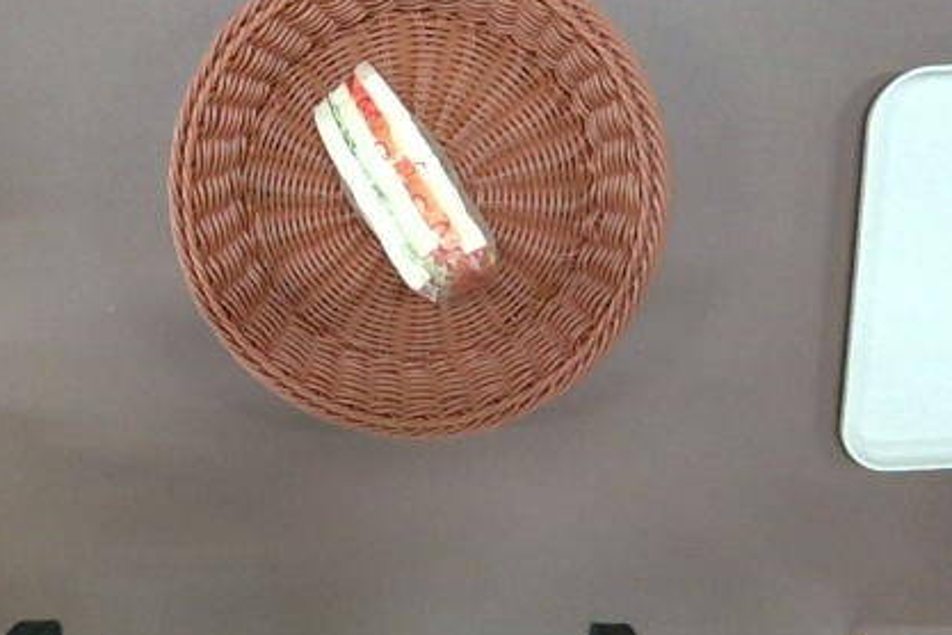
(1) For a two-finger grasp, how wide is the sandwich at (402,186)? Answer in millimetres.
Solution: About 50 millimetres across.
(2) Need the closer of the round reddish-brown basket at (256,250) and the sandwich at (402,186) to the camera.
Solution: Looks like the sandwich.
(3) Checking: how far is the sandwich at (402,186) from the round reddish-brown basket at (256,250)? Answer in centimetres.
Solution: The distance is about 14.0 centimetres.
